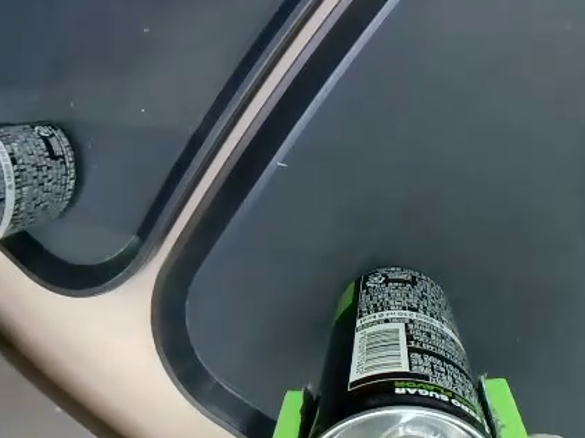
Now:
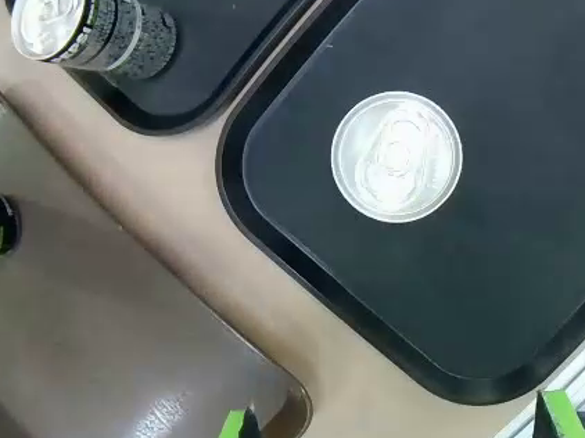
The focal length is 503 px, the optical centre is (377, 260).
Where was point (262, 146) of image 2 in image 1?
[210, 304]
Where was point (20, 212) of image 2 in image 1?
out of view
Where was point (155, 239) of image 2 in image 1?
[104, 406]
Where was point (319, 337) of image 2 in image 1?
out of view
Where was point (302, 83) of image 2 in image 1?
[252, 220]
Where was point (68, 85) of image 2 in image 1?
out of view
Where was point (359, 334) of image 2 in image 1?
out of view
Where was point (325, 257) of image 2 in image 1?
hidden
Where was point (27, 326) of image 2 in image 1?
out of view
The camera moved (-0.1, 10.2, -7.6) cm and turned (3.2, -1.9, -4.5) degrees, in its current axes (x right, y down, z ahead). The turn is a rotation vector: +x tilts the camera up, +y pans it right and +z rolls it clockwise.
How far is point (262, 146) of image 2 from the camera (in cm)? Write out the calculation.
Same point in image 1: (210, 304)
Lens distortion: too large to triangulate
Estimated depth ≈ 31.1 cm
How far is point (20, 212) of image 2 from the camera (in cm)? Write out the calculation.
Same point in image 1: out of view, so can't triangulate
Estimated depth ≈ 33.2 cm
